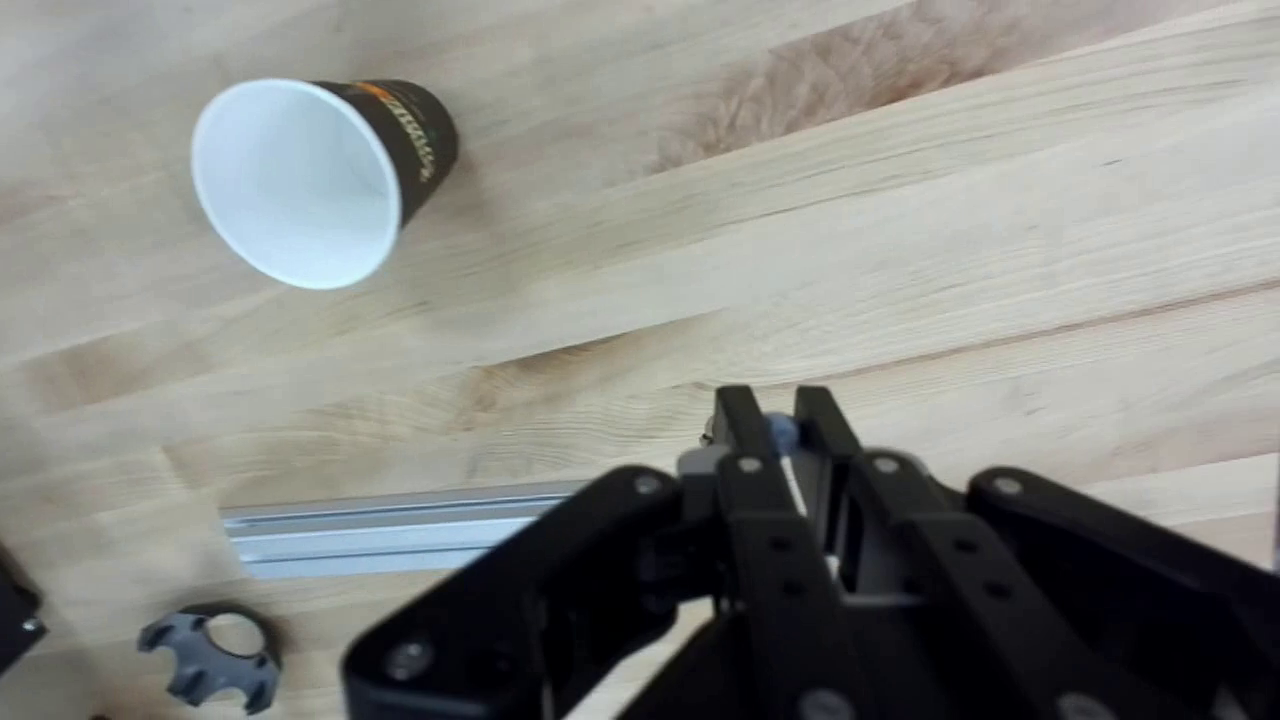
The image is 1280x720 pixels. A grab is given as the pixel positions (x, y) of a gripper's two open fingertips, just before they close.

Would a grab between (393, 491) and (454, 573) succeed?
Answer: Yes

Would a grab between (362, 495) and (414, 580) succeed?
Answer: Yes

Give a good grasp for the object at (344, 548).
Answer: [[371, 501], [407, 575]]

